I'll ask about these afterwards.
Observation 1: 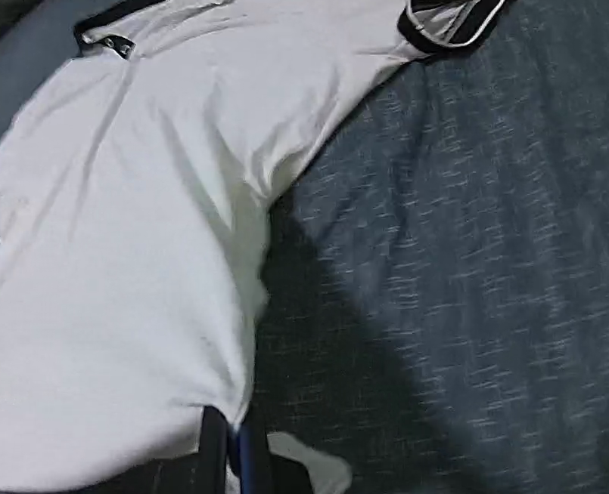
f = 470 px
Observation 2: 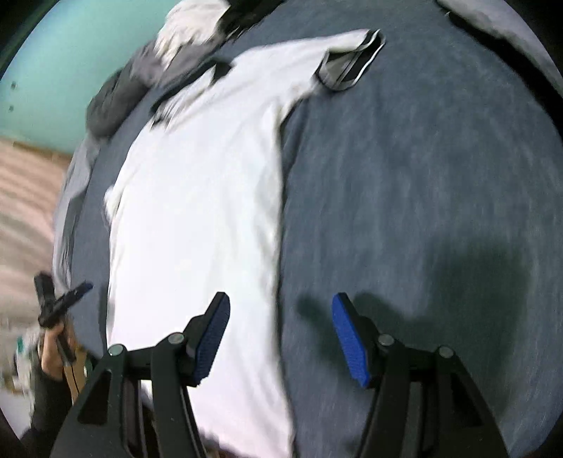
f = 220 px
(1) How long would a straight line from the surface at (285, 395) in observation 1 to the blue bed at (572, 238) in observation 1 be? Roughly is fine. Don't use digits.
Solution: one hundred eighty-nine millimetres
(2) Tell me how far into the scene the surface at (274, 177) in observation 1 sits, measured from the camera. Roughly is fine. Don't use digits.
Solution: three hundred twenty-seven millimetres
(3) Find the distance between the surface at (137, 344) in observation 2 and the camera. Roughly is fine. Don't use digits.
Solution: two hundred seventy-eight millimetres
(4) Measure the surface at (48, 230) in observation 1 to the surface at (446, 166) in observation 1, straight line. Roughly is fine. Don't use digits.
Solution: three hundred forty-four millimetres
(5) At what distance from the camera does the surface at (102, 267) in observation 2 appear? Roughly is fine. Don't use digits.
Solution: four hundred forty-three millimetres
